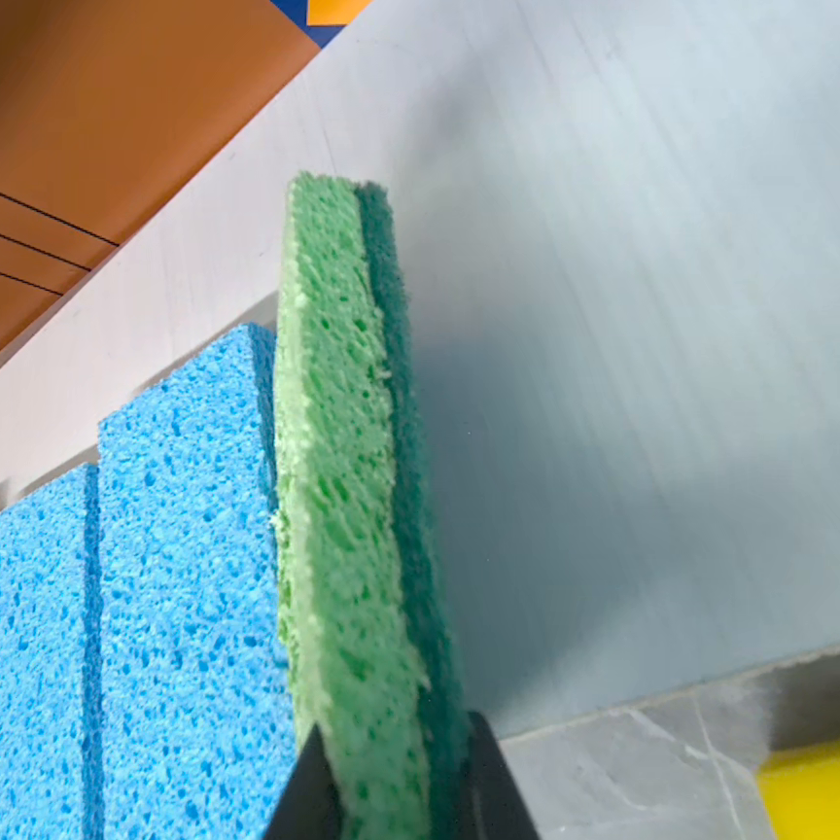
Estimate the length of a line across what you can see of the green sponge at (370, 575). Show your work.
Physical span ≈ 2.2 cm
Opposite edges: (280, 589), (433, 566)
Span in the image = √((433 - 280)² + (589 - 566)²) = 155 px
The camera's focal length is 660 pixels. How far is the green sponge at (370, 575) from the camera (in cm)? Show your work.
Distance = focal length × physical span / span in the image = 660 × 2.2 / 155 = 9.4 cm
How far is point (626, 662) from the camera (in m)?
0.123
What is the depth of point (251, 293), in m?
0.214
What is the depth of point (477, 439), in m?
0.152
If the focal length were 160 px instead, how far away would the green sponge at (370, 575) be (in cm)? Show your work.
Distance = focal length × physical span / span in the image = 160 × 2.2 / 155 = 2.3 cm
